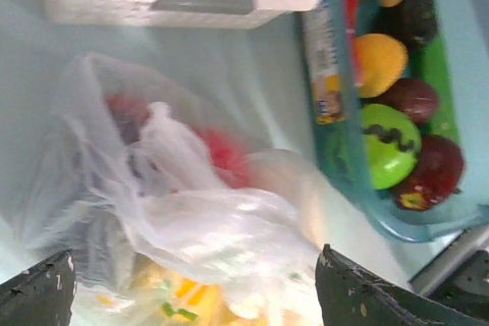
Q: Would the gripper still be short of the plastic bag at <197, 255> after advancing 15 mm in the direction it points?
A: yes
